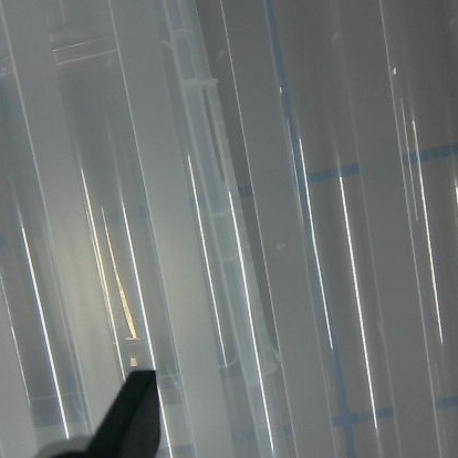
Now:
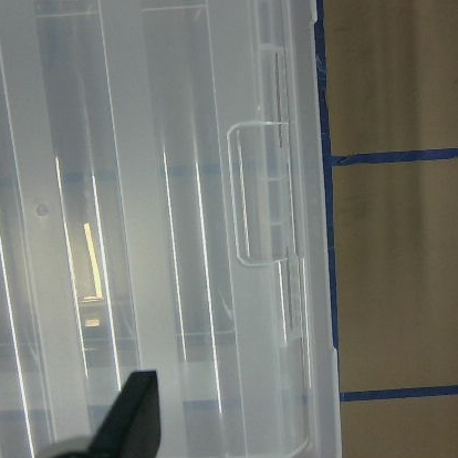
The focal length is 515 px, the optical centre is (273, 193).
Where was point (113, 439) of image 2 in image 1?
on the gripper
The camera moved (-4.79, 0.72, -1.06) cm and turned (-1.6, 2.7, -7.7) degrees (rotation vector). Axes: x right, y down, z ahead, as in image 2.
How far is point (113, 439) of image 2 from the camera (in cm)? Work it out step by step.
Same point in image 1: it moves with the camera, so can't triangulate
Estimated depth: about 11.2 cm
